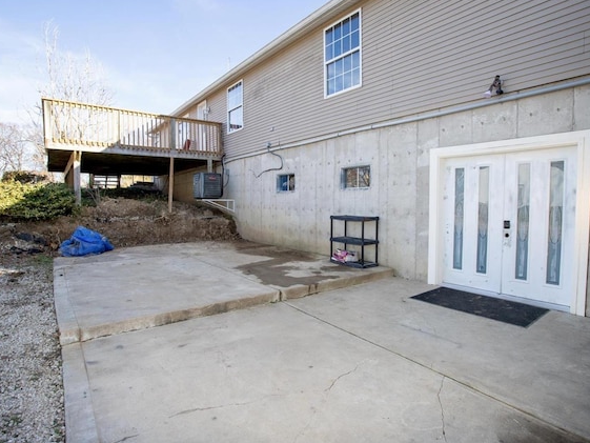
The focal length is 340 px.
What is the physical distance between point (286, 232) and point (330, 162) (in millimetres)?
2437

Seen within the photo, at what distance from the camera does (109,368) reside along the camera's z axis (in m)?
2.89

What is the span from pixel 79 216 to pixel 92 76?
12655 millimetres

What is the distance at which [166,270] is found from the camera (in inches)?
249

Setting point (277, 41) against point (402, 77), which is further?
point (277, 41)

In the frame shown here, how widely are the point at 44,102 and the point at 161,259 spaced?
200 inches

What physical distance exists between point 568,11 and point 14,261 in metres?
10.4

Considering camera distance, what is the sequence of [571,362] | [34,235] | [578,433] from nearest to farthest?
[578,433] → [571,362] → [34,235]

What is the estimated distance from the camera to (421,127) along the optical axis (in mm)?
5744

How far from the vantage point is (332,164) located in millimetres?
7621

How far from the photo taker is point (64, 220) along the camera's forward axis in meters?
9.09

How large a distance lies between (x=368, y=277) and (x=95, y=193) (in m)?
10.1

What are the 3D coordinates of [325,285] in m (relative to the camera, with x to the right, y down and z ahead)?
(0.48, 1.00, 5.30)

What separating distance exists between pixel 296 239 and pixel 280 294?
4116 mm

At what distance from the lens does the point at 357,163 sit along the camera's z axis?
699 cm

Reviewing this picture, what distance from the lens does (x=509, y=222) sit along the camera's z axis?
4769 millimetres

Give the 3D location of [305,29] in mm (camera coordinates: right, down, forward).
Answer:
(252, -4426, 7913)

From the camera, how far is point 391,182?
6.28 m

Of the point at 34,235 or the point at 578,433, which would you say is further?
the point at 34,235

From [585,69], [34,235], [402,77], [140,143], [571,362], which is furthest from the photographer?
[140,143]

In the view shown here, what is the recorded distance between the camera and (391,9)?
20.2 feet

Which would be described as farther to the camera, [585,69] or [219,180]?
[219,180]

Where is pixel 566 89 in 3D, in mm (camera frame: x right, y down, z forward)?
(3356, -1623, 4129)
